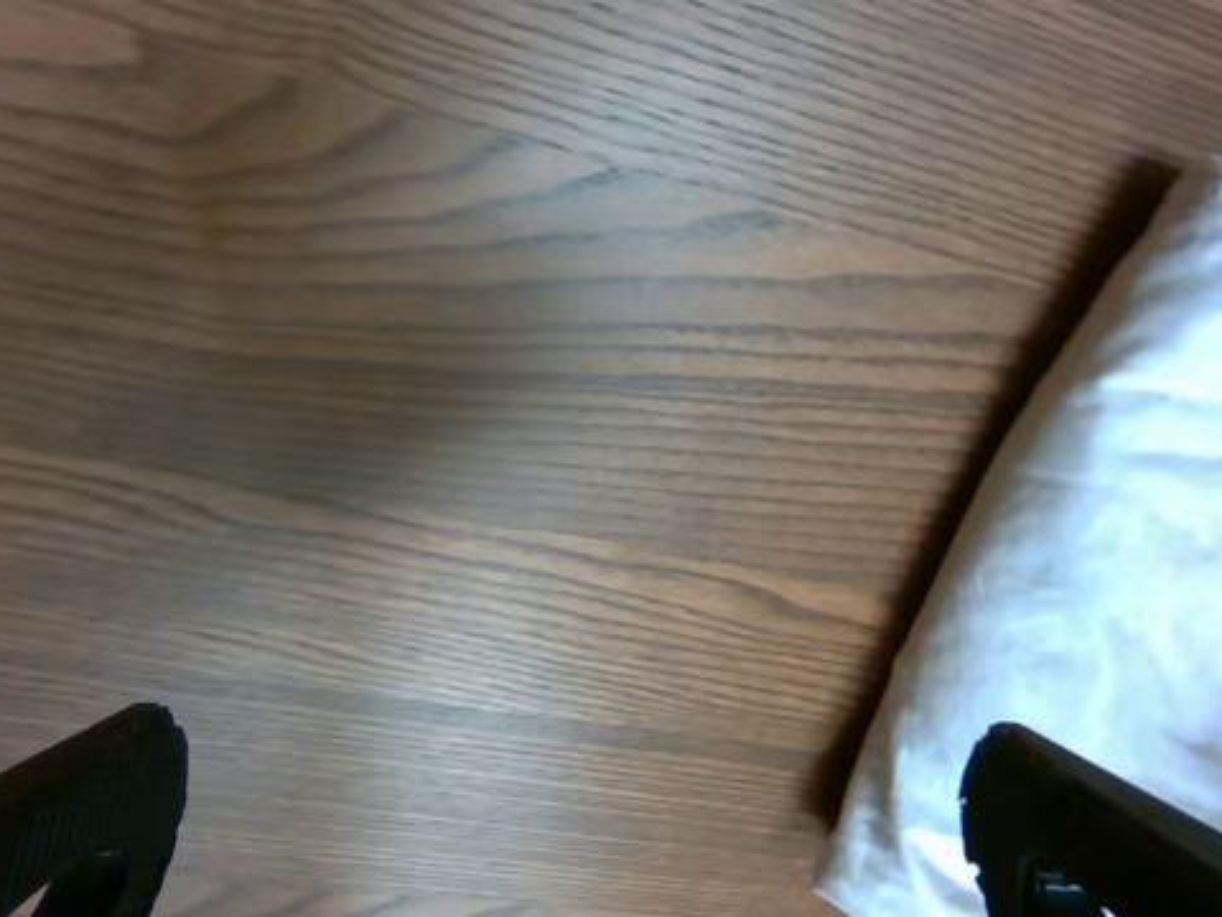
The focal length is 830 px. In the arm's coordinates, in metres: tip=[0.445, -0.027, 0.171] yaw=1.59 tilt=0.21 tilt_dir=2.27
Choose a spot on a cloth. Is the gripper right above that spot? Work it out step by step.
Cloth: at (1157, 615)
Where the gripper would land: (485, 387)
Gap right in the image ≈ 0.235 m
Gap up in the image ≈ -0.082 m
Image right, in the arm's axes = (cos(yaw), sin(yaw)) = (cos(1.59), sin(1.59)) = (-0.019, 1.000)
Image up, in the arm's axes = (-sin(yaw), cos(yaw)) = (-1.000, -0.019)
Move = gap right × image right + gap up × image up = 0.235 × (-0.019, 1.000) + (-0.082) × (-1.000, -0.019) = (0.078, 0.237) m
New position = tip + move = (0.445, -0.027) + (0.078, 0.237) = (0.523, 0.210) m
Distance to move = √(0.078² + 0.237²) = 0.250 m
Lined up (within 0.02 m)? 0.250 ≥ 0.02, so no
